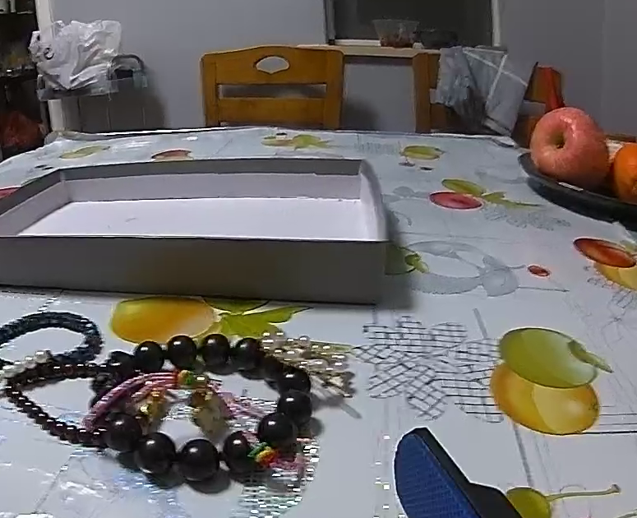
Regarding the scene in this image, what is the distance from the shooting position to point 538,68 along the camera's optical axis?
120.0 centimetres

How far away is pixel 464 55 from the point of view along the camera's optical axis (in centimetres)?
125.0

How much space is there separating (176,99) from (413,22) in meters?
0.780

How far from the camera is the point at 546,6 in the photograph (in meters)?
1.300

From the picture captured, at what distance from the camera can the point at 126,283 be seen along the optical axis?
0.908ft

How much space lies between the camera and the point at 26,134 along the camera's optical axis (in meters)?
2.391

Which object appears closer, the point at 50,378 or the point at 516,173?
the point at 50,378

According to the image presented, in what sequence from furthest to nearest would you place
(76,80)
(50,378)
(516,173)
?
(76,80), (516,173), (50,378)

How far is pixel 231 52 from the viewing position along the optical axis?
4.451 feet

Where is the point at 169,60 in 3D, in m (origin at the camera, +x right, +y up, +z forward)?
(-0.437, 0.634, 1.462)

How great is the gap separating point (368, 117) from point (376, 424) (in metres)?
1.396

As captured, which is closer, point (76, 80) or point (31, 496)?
point (31, 496)

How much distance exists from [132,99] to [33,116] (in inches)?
57.36

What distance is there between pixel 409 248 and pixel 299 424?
0.660 ft

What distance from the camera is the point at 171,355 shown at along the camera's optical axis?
21.0 cm

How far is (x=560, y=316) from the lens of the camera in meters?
0.274

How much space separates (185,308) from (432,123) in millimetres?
1191

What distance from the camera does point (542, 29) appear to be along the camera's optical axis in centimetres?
133.0

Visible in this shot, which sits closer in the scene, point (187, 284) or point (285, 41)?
point (187, 284)

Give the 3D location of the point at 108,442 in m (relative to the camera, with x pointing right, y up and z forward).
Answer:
(-0.072, -0.065, 0.159)

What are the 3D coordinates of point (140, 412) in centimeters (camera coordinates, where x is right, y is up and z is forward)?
(-6.5, -5.8, 17.5)

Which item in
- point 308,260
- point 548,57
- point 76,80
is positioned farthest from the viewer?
point 548,57

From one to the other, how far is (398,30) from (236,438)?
1465 mm
